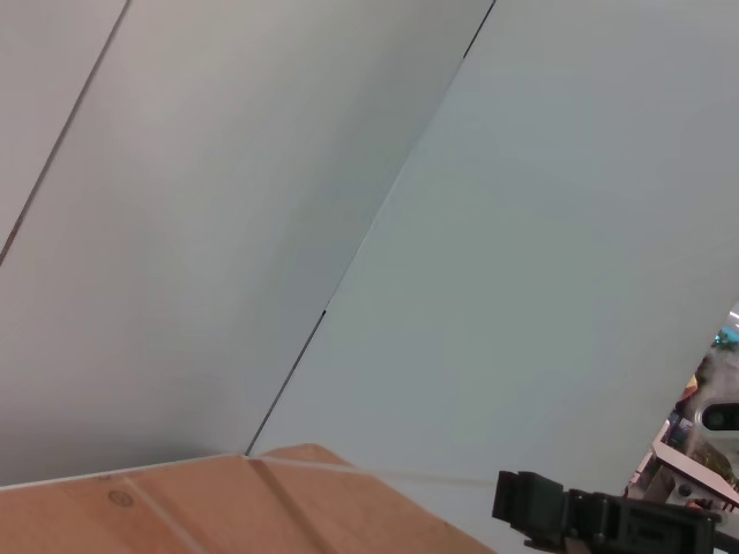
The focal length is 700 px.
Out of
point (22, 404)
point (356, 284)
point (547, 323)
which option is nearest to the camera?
point (22, 404)

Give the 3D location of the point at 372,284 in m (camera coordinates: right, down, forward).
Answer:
(0.013, 0.005, 0.858)

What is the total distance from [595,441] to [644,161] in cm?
29.3

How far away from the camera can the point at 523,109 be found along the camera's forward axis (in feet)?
2.61

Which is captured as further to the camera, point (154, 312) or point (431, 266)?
point (431, 266)

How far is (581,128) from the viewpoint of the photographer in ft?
2.50

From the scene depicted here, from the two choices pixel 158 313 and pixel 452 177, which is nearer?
pixel 158 313

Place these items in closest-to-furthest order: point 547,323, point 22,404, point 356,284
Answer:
point 22,404 → point 547,323 → point 356,284

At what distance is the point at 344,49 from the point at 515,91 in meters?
0.20

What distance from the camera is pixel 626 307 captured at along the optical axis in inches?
28.49

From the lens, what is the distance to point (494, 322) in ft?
2.57

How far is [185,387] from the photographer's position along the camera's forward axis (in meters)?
0.79

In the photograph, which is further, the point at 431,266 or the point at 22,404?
the point at 431,266

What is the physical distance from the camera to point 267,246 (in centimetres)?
78.1

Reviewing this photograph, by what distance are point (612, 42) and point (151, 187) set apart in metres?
0.50

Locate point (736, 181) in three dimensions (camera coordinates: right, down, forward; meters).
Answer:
(0.365, -0.096, 0.694)

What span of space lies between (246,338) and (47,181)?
0.30 m

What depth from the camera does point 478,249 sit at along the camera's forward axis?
80.1 cm

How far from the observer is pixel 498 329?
0.78m

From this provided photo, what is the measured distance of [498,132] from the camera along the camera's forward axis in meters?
0.81

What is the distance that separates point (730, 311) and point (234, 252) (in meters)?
0.50

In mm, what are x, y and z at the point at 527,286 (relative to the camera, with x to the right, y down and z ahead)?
(181, 7, 770)

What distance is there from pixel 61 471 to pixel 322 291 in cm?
34.5
